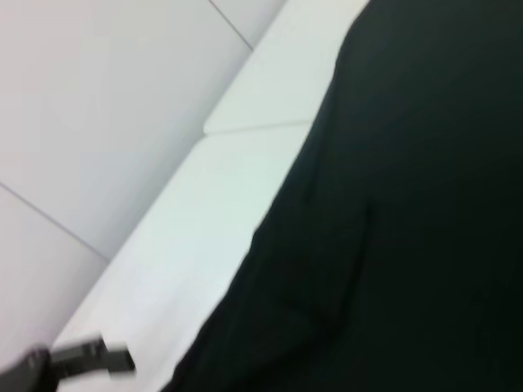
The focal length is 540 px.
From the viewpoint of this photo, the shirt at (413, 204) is 39.8 centimeters away.
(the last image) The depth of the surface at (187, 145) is 83.0 centimeters.
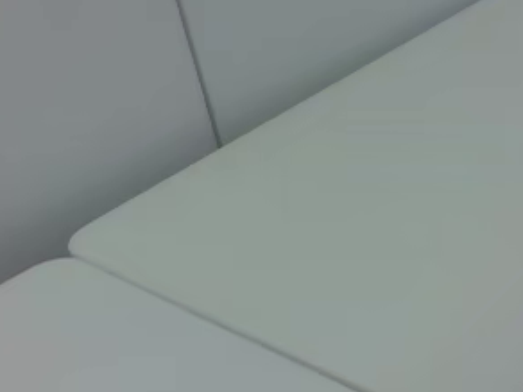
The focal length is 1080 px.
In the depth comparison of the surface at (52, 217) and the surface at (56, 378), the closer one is the surface at (56, 378).
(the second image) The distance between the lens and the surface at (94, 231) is 81.1 centimeters.
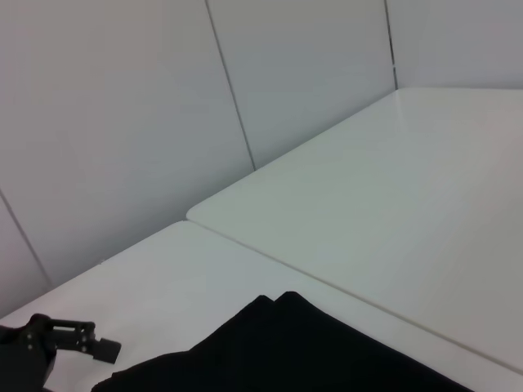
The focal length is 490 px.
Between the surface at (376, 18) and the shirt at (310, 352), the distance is 74.6 centimeters.
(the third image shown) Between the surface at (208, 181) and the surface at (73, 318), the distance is 33.8 centimeters.
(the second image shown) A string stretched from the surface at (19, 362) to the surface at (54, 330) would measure 3.5 centimeters.
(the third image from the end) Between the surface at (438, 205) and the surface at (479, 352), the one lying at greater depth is the surface at (438, 205).
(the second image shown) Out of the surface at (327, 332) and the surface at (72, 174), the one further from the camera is the surface at (72, 174).
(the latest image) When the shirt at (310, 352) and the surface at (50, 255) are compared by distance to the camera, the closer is the shirt at (310, 352).
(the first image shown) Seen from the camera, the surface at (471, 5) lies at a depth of 51.1 centimeters.
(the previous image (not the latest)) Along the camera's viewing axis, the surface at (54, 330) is 69.6 centimeters out.
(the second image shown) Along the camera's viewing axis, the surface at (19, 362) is 67.0 centimeters out.
